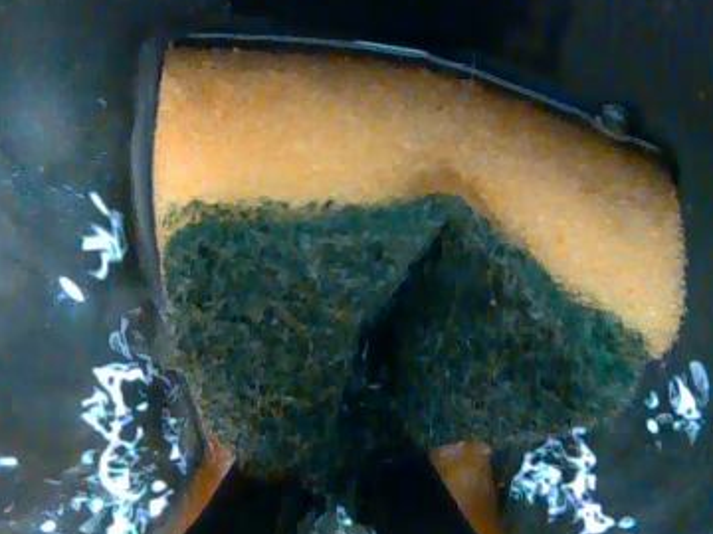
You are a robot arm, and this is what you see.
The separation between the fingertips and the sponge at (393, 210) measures 1.6 inches.
